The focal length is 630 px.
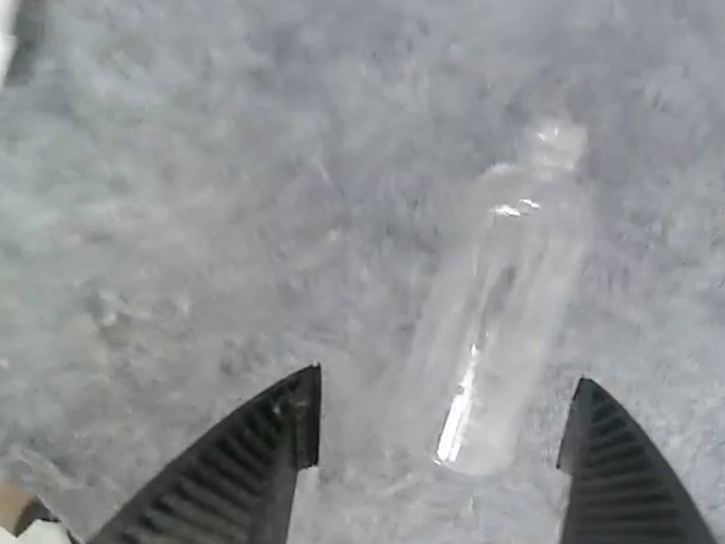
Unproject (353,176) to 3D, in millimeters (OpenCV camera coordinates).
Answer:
(-3, -32, 209)

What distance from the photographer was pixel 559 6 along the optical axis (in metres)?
0.206

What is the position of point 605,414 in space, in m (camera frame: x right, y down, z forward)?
(0.046, 0.027, 0.116)

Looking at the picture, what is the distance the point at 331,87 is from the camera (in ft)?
0.661

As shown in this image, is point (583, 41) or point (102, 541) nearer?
point (102, 541)

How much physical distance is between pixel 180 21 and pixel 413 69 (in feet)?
0.236

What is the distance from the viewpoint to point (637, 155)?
22.2cm

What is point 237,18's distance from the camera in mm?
194

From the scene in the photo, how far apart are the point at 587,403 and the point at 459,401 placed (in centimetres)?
11.6

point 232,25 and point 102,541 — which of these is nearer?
point 102,541

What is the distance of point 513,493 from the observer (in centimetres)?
24.8

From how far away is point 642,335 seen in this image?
0.239m

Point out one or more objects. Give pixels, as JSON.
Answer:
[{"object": "clear bottle", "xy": [501, 304]}]

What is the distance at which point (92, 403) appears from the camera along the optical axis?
0.214m

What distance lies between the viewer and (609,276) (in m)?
0.231

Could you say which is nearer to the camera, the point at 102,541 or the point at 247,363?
the point at 102,541

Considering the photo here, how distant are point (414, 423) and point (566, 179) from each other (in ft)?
0.343

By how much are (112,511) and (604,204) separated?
8.13 inches
